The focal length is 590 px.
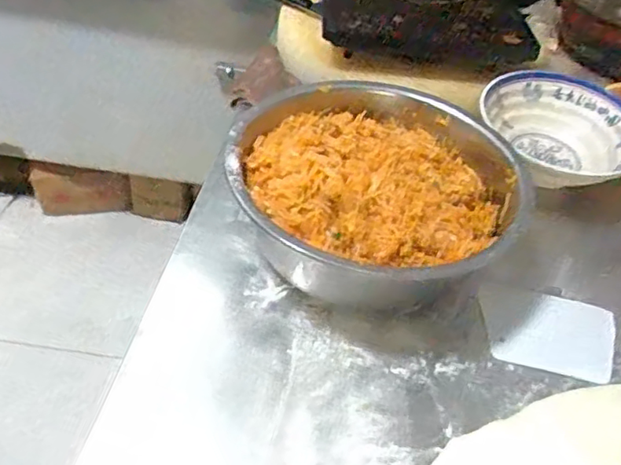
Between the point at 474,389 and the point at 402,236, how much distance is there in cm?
15.1

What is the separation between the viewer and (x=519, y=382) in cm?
53.0

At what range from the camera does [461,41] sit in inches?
35.15

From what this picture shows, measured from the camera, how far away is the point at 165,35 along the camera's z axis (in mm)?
1337

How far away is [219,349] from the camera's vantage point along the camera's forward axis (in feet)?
1.739

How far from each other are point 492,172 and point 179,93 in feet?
3.269

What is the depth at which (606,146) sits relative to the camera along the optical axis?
0.751 m

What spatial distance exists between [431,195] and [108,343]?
1106 millimetres

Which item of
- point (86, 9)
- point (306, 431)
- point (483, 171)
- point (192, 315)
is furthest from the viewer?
point (86, 9)

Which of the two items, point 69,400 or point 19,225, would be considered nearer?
point 69,400

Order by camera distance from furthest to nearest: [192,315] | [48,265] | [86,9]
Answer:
[48,265] > [86,9] > [192,315]

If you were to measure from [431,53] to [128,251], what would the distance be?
109.3 centimetres

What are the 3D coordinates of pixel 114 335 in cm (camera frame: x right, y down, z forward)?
(-48.9, 25.6, 146.9)

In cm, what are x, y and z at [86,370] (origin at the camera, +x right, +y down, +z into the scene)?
(-53.3, 32.8, 140.0)

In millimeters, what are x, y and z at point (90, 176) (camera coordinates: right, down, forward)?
(-643, -164, 1718)

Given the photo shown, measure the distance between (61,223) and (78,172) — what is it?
0.554 ft

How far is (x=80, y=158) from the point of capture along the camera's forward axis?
1.610 metres

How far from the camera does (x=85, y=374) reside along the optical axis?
1.394m

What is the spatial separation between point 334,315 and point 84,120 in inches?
47.65

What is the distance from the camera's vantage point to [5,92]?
149.2 cm

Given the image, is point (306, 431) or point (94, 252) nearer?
point (306, 431)

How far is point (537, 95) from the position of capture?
0.791 m

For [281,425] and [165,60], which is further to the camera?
[165,60]
